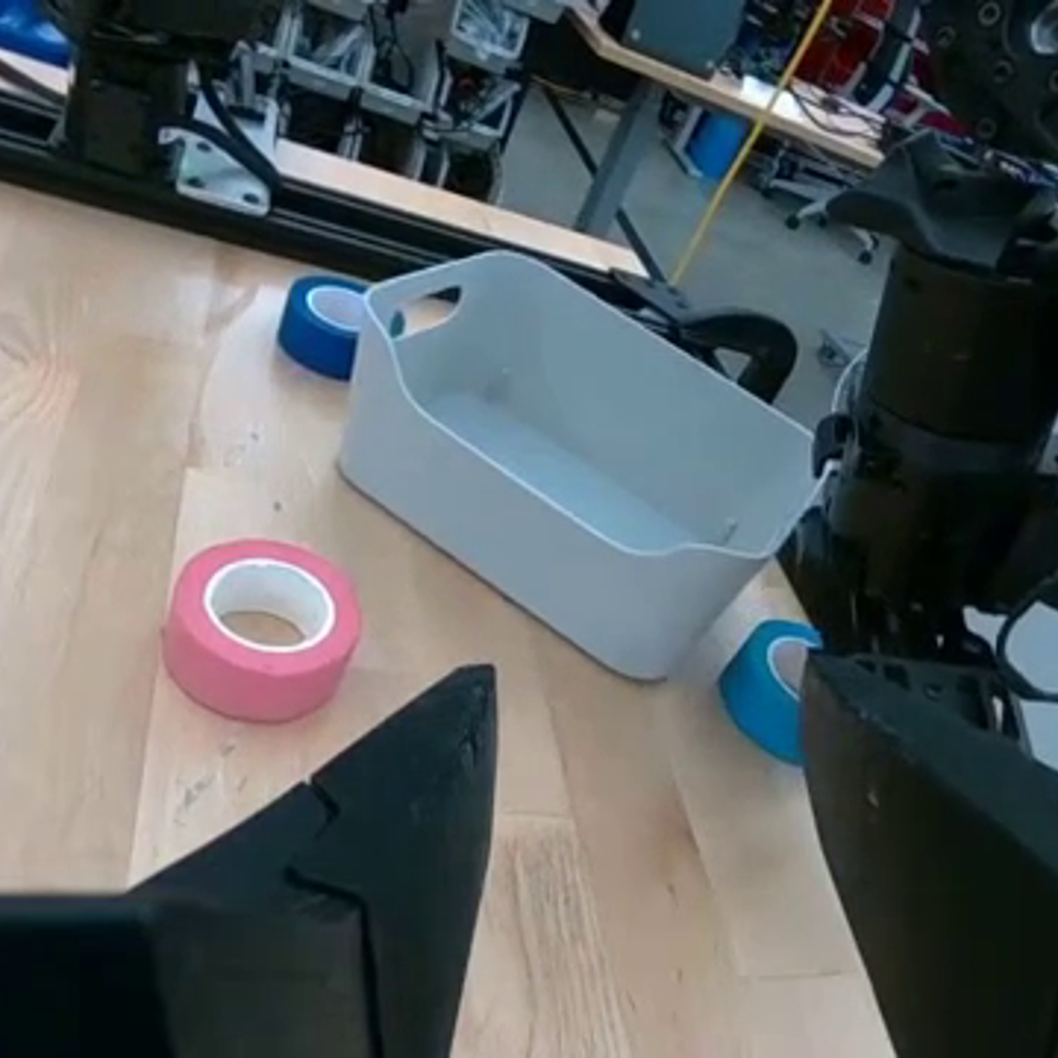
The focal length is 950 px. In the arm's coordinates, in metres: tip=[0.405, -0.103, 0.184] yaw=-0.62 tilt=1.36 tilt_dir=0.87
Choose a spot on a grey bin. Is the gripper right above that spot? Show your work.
Grey bin: at (580, 471)
Where the gripper would land: below the picture
Gap right in the picture ≈ 0.066 m
Gap up in the picture ≈ 0.353 m
Picture right, in the arm's axes = (cos(yaw), sin(yaw)) = (cos(-0.62), sin(-0.62)) = (0.814, -0.581)
Picture up, in the arm's axes = (-sin(yaw), cos(yaw)) = (0.581, 0.814)
Move = gap right × picture right + gap up × picture up = 0.066 × (0.814, -0.581) + 0.353 × (0.581, 0.814) = (0.259, 0.249) m
Target = tip + move = (0.405, -0.103) + (0.259, 0.249) = (0.664, 0.146) m
Distance to move = √(0.259² + 0.249²) = 0.359 m
Lined up (within 0.02 m)? 0.359 ≥ 0.02, so no
